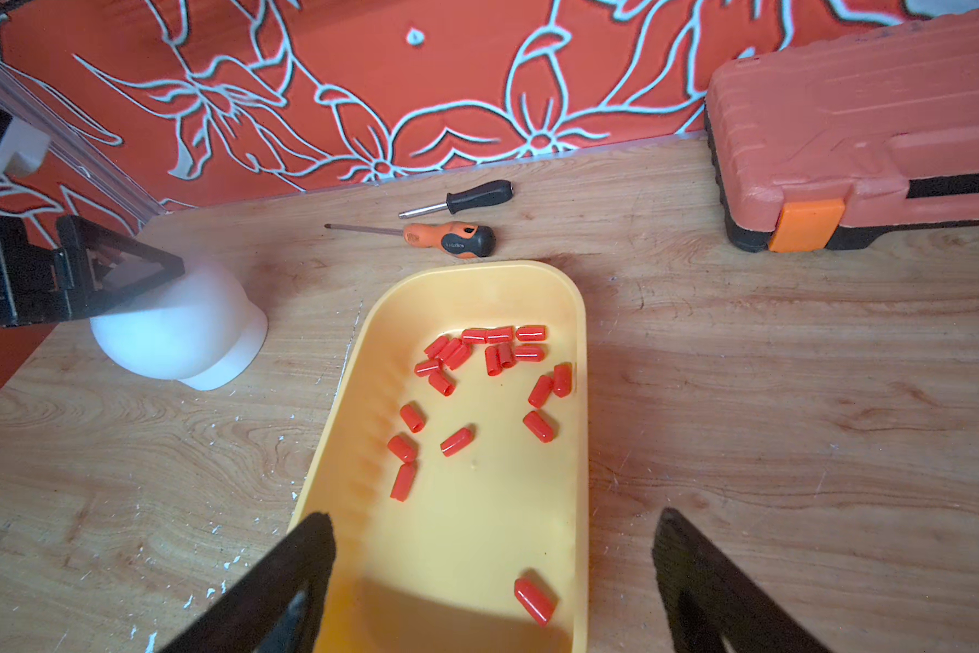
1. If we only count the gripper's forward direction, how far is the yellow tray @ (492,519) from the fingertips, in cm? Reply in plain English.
Looking down the gripper's axis, the fingertips are behind the yellow tray @ (492,519) by 10.1 centimetres.
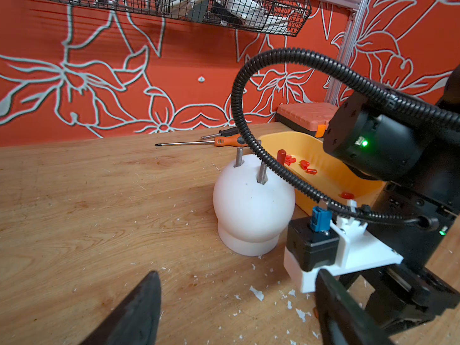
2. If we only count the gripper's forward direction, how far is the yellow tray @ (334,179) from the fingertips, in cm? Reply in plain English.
Looking down the gripper's axis, the fingertips are behind the yellow tray @ (334,179) by 34.7 centimetres.
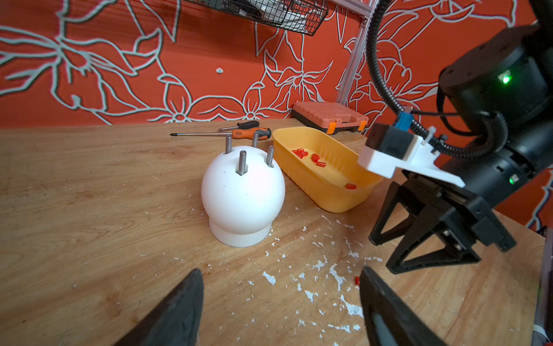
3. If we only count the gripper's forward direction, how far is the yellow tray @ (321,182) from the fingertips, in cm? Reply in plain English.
Looking down the gripper's axis, the fingertips are behind the yellow tray @ (321,182) by 23.6 centimetres.
